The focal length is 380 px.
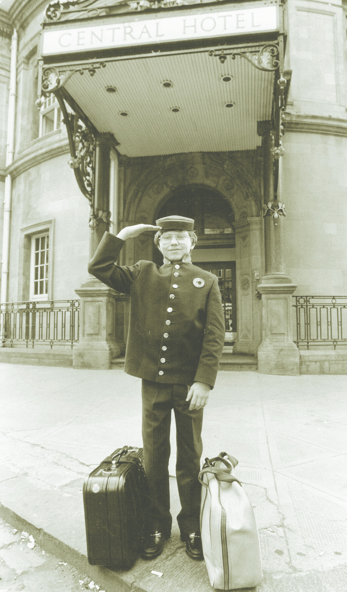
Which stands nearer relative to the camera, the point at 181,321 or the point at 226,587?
the point at 226,587

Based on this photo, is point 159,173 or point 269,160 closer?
point 269,160

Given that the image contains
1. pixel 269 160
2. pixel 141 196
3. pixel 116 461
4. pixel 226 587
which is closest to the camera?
pixel 226 587

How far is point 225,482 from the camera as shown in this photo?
1637 mm

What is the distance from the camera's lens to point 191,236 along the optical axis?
2.15 meters

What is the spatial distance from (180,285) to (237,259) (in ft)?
25.2

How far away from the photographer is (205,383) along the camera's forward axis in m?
1.87

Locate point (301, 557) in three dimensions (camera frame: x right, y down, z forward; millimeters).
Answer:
(606, 1234, 1794)

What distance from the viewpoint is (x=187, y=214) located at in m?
10.9

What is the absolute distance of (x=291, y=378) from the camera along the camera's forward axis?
6898 mm

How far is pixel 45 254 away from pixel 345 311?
8.76 meters

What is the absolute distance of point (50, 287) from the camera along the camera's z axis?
1083 centimetres

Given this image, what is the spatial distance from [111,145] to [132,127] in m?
0.71

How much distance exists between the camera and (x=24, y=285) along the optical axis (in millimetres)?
12102

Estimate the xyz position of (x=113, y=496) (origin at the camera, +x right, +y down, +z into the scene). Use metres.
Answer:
(-0.27, 0.89, 1.68)

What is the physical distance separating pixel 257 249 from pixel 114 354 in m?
4.18

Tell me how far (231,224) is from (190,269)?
29.0 ft

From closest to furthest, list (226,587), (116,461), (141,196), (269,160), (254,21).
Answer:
1. (226,587)
2. (116,461)
3. (254,21)
4. (269,160)
5. (141,196)

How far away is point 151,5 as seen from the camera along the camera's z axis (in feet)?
20.5

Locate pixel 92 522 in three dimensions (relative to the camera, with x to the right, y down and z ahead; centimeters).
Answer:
(-37, 102, 171)

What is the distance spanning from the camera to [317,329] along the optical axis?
8.19 metres

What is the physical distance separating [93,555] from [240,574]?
0.67 meters

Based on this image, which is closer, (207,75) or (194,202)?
(207,75)
